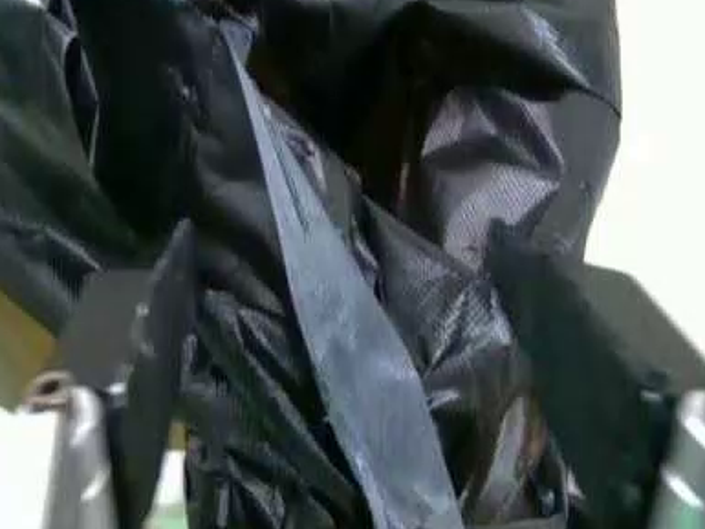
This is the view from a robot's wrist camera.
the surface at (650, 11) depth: 39 cm.
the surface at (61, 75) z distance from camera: 13 cm.
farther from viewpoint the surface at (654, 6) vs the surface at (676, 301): The surface at (676, 301).
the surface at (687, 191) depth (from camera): 42 cm.
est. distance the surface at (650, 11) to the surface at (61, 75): 37 cm.
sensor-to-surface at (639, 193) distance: 43 cm.
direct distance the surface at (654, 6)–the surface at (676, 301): 16 cm.
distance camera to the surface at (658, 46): 40 cm.
